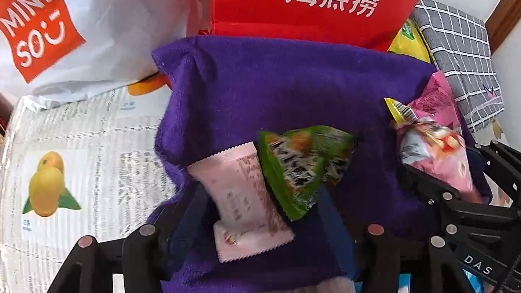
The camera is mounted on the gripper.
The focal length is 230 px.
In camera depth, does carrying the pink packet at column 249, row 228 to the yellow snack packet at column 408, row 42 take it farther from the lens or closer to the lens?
farther
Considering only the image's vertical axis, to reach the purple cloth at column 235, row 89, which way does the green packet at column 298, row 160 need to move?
up
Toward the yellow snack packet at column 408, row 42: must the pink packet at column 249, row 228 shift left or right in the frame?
right
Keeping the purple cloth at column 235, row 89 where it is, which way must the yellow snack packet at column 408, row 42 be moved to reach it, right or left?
left
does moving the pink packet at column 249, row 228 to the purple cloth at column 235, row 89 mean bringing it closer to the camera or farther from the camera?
farther
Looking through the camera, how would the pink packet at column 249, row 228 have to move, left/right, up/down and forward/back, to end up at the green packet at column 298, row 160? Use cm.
3.2 cm right, then 4.3 cm up, then 1.3 cm forward
